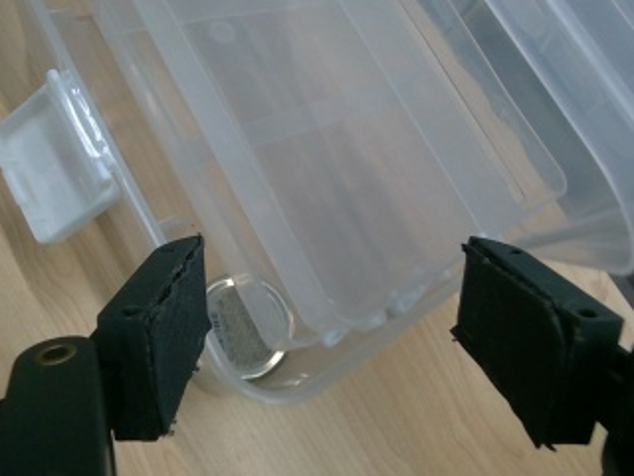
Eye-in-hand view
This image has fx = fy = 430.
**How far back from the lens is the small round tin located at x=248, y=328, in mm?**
265 mm

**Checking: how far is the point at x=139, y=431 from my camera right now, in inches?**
2.8 in

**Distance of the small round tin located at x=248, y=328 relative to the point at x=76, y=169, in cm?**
13.2 cm

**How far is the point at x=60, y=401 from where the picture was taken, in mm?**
53 mm

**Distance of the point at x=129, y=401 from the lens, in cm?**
6.9 cm

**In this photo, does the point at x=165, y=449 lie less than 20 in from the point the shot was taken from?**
yes

